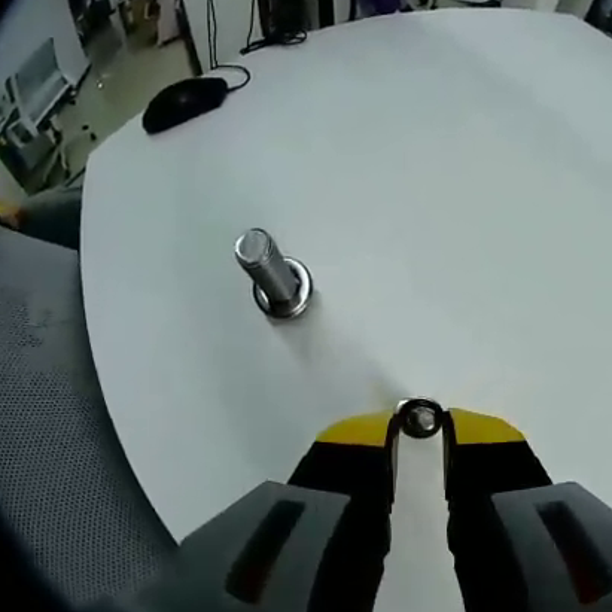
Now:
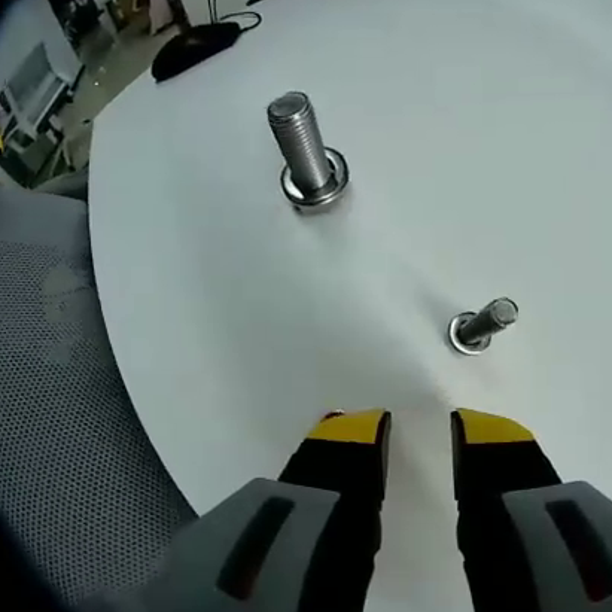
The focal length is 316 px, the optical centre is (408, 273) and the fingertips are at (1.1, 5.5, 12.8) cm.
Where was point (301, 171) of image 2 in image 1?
[269, 290]
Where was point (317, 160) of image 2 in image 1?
[283, 280]
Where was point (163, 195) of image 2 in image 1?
[150, 270]
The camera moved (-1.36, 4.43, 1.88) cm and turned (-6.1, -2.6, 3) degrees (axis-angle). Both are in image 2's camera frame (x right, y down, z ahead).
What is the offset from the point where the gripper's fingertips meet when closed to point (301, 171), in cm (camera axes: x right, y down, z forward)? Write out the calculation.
Match in image 1: (269, 290)
Lens distortion: too large to triangulate
Depth by eye ≈ 13.8 cm
Right of the camera ≈ -5.1 cm
Down from the camera ≈ -4.8 cm
From the fingertips = (right, down, depth) − fingertips = (-5.1, -4.8, 13.8) − (1.1, 5.5, 12.8) = (-6.2, -10.3, 1.0) cm
Is that point where the fingertips would close? no
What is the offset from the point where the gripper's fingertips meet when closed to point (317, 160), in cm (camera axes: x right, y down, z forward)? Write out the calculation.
Match in image 1: (283, 280)
Lens distortion: too large to triangulate
Depth by eye ≈ 13.5 cm
Right of the camera ≈ -4.2 cm
Down from the camera ≈ -5.2 cm
From the fingertips = (right, down, depth) − fingertips = (-4.2, -5.2, 13.5) − (1.1, 5.5, 12.8) = (-5.3, -10.7, 0.7) cm
Is that point where the fingertips would close? no
